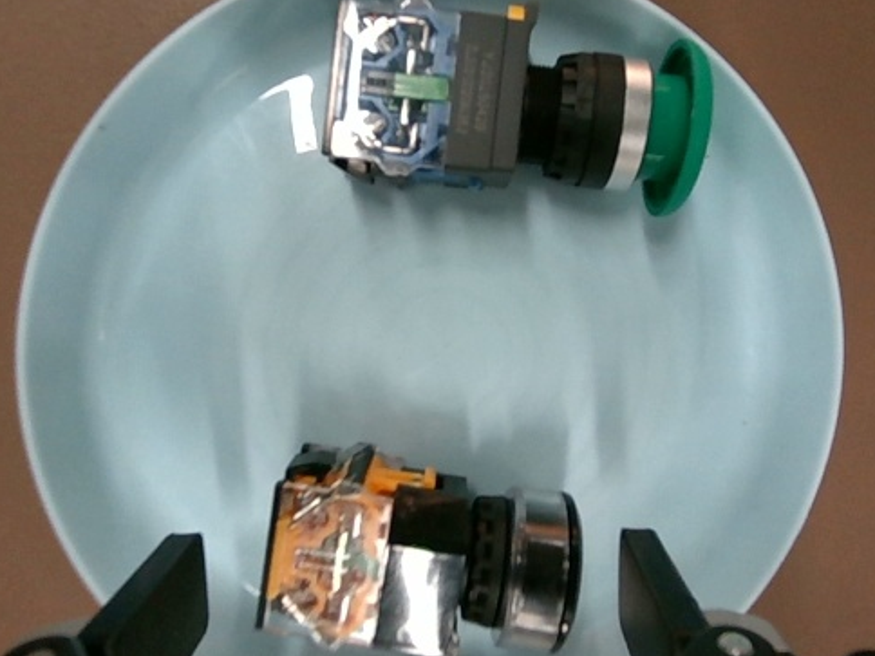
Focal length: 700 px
With a forward move of 22 millimetres, do the fingertips end up beyond where they'd be level with the light blue plate seen at (418, 328)?
A) Yes
B) No
A) Yes

The orange switch seen at (400, 553): which way does the green cap seen at (677, 129) have to move to get there, right or left?
A) left
B) right
A) left

I need the light blue plate seen at (418, 328) at the green cap seen at (677, 129). Do I move it left or right in the picture?
A) left
B) right
B) right

Toward the green cap seen at (677, 129) in the image: is the orange switch seen at (400, 553) moved up or down?
A) up
B) down
A) up

